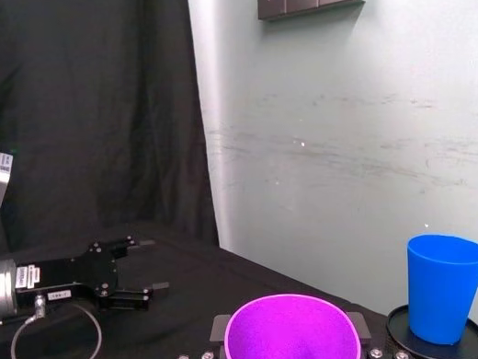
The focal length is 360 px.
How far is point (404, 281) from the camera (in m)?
0.802
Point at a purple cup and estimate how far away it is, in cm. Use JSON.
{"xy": [292, 345], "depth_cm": 16.6}
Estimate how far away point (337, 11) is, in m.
0.751
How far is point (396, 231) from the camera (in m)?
0.784
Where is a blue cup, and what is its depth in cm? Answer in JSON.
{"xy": [445, 263], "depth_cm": 28.0}
